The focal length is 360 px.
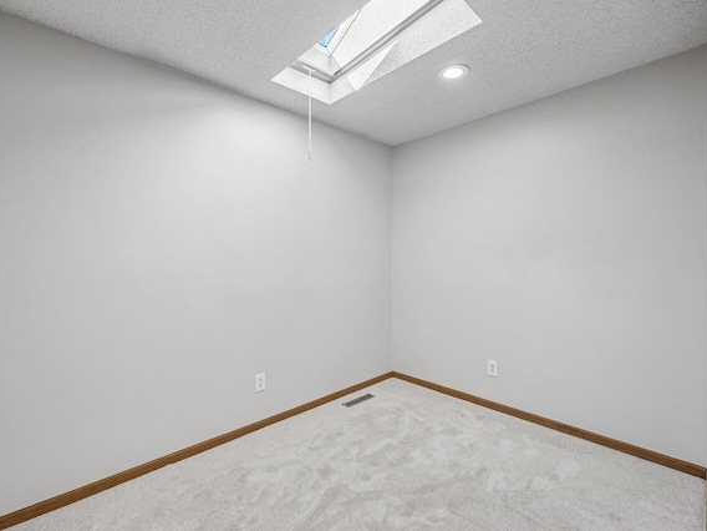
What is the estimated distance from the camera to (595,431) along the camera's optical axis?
7.53 ft

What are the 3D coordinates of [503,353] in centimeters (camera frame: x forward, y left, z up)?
(274, -115, -67)

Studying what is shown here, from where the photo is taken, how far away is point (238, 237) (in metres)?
2.43

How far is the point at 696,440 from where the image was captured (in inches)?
77.0

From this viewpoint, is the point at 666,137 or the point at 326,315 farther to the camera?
the point at 326,315

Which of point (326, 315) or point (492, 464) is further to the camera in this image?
point (326, 315)

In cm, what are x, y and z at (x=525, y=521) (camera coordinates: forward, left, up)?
(163, -79, -117)

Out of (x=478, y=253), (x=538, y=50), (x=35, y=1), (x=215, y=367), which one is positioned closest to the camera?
(x=35, y=1)

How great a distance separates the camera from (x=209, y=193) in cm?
229

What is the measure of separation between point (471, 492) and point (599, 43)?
2425mm

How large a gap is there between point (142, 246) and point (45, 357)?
692 millimetres

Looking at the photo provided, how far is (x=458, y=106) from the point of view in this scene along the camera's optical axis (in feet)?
8.59

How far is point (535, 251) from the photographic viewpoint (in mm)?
2563

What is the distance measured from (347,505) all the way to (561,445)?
1.44 metres

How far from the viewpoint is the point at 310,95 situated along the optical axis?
2.47 metres

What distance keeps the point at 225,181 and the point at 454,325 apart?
7.00ft

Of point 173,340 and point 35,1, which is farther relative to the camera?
point 173,340

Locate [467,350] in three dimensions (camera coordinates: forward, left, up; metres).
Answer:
(2.97, -0.94, -0.71)

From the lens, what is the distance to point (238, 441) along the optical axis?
7.71 ft

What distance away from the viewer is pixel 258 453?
86.8 inches

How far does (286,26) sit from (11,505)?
259cm

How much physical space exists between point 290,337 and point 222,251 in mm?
842

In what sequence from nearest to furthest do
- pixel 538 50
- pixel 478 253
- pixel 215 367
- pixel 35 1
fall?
1. pixel 35 1
2. pixel 538 50
3. pixel 215 367
4. pixel 478 253
